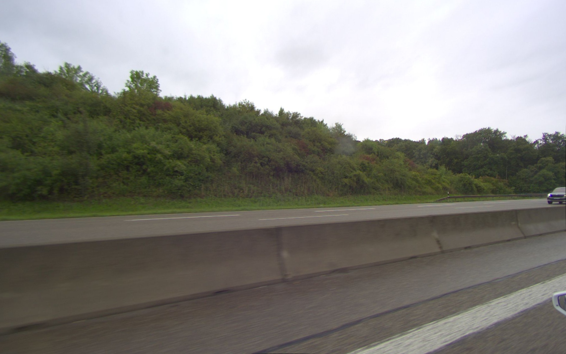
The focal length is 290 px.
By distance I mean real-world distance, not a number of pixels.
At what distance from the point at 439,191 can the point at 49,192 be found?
1811 inches

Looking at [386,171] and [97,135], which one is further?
[386,171]

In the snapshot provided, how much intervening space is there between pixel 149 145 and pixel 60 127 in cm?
854

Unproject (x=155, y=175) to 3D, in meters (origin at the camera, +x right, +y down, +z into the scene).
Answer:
(-10.83, -0.29, 24.22)

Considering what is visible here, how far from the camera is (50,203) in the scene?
19.7m

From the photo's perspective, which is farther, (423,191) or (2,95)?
(423,191)

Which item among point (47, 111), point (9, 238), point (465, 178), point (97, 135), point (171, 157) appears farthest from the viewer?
point (465, 178)

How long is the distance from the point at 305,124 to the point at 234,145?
16.5 metres

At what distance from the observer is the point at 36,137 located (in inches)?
945

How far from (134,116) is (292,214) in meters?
21.5

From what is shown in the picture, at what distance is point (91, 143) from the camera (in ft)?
69.1

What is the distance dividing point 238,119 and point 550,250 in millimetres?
35713

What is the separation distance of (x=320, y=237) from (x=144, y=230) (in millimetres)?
7731

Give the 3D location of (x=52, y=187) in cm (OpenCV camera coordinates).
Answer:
(-1651, 57, 2060)

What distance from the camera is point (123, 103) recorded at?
1171 inches

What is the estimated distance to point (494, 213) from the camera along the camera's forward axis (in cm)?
802

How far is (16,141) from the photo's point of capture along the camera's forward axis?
22880 millimetres

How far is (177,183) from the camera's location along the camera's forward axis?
2393 cm

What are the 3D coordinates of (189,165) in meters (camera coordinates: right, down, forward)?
(-8.33, -1.12, 25.27)

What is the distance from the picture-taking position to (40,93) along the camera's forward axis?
3038 centimetres

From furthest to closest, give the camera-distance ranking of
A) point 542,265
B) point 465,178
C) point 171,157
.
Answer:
point 465,178
point 171,157
point 542,265

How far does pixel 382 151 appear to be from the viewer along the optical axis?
48.8 metres

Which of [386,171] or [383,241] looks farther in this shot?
[386,171]
